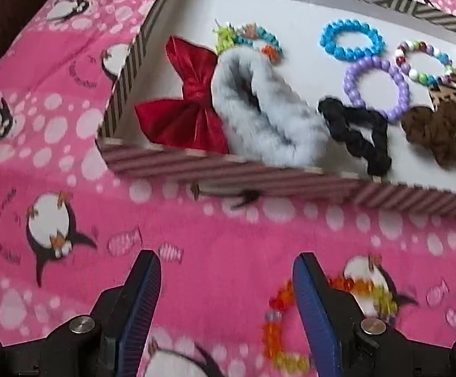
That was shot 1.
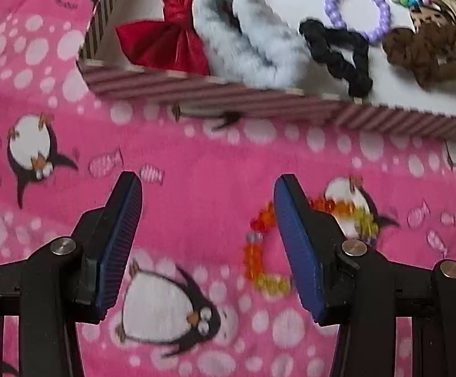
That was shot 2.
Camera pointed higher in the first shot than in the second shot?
yes

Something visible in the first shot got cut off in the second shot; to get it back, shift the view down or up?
up

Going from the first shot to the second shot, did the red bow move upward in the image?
yes

